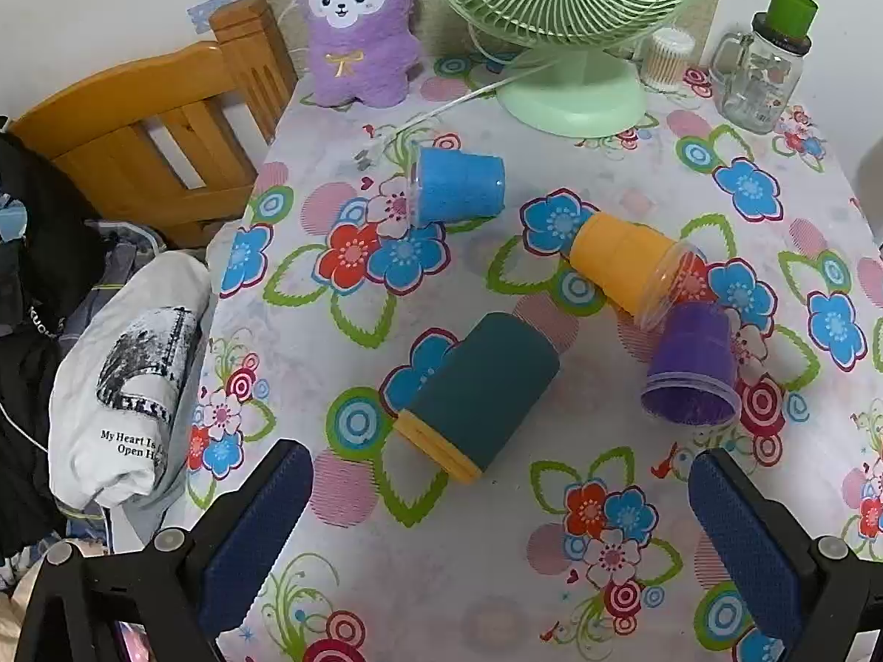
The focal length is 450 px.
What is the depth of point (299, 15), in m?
0.447
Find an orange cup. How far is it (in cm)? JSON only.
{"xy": [631, 260], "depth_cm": 31.6}
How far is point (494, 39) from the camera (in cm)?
51.1
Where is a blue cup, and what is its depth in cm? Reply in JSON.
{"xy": [454, 186], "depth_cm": 35.8}
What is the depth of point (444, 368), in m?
0.295
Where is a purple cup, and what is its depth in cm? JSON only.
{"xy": [692, 367], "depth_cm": 26.9}
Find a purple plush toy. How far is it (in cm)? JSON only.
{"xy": [364, 49], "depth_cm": 41.3}
